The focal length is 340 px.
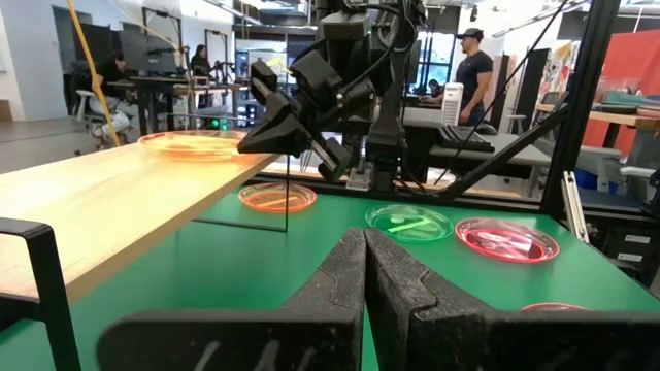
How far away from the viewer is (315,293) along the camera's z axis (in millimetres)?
64

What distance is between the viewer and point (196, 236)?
528 mm

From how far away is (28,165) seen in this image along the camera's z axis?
9.897 feet

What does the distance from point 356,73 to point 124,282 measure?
0.392 m

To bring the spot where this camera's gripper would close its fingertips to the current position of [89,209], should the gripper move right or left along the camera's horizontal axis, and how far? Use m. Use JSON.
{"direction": "left", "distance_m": 0.190}

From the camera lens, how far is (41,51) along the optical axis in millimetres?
4502

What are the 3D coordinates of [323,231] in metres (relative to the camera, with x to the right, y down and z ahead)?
(-0.016, 0.072, 0.570)

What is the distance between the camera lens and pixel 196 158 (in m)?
0.390

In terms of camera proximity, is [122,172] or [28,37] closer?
[122,172]

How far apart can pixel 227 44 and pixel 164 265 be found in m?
4.746

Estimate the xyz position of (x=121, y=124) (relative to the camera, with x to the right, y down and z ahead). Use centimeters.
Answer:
(-232.8, -71.2, 364.0)

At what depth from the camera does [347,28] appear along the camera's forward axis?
0.410 m

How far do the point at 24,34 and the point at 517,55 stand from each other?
6.598 meters

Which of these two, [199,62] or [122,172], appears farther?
[199,62]

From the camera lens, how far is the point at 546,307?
0.400 meters

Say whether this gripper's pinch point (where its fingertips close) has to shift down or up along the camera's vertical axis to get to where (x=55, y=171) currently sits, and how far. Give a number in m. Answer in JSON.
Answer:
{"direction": "up", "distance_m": 0.036}

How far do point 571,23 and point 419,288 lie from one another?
5.879 meters

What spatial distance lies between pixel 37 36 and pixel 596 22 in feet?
20.116

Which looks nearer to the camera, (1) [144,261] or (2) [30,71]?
(1) [144,261]

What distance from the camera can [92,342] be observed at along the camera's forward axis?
1.017 feet

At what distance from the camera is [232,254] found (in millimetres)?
482

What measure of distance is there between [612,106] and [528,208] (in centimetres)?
197.3

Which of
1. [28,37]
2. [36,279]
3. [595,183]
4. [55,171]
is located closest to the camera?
[36,279]

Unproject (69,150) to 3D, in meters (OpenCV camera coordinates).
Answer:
(-2.832, -0.408, 3.552)

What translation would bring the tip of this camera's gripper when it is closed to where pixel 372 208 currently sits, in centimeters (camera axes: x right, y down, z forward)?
(7.0, 2.1, 56.8)

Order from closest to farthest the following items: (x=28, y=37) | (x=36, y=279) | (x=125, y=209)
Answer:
(x=36, y=279), (x=125, y=209), (x=28, y=37)

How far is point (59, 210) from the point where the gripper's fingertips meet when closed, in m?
0.246
